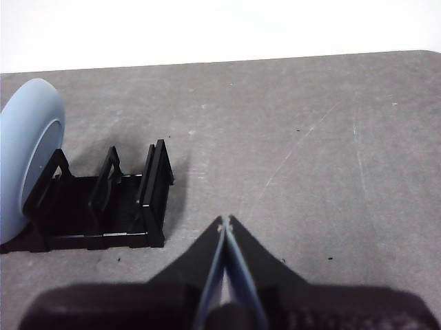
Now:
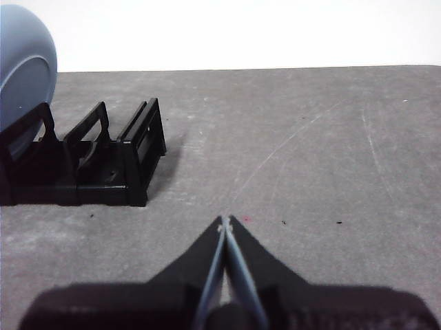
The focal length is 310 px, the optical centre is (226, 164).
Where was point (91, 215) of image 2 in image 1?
[119, 259]
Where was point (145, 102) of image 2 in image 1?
[153, 146]
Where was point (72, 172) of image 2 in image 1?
[98, 225]
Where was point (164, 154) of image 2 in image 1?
[172, 183]
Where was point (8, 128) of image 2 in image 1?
[34, 189]
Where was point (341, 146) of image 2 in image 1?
[333, 167]
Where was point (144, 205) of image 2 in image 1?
[162, 245]
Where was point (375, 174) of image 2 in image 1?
[363, 201]
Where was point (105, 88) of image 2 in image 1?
[103, 94]
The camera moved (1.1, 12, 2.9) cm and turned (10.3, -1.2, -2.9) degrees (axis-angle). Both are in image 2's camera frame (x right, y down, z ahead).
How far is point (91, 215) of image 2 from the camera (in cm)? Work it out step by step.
Match in image 1: (119, 259)
Lens distortion: small
Without the rotation = (119, 259) rotated by (-10.3, 1.2, 2.9) degrees = (112, 317)
Parallax in y = 317 − 215 = 102 px
Pixels from centre = 317 − 164 = 153 px
Depth = (focal length × move down − pixels from centre × move ahead) / parallax = (310 × 12 − 153 × 2.9) / 102 = (3720 − 443.7) / 102 = 3276.3 / 102 = 32.1 cm
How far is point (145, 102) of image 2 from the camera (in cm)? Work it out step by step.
Match in image 1: (153, 146)
Lens distortion: small
Without the rotation = (153, 146) rotated by (-10.3, 1.2, 2.9) degrees = (159, 198)
Parallax in y = 198 − 102 = 96 px
Pixels from centre = 198 − 164 = 34 px
Depth = (focal length × move down − pixels from centre × move ahead) / parallax = (310 × 12 − 34 × 2.9) / 96 = (3720 − 98.6) / 96 = 3621.4 / 96 = 37.7 cm
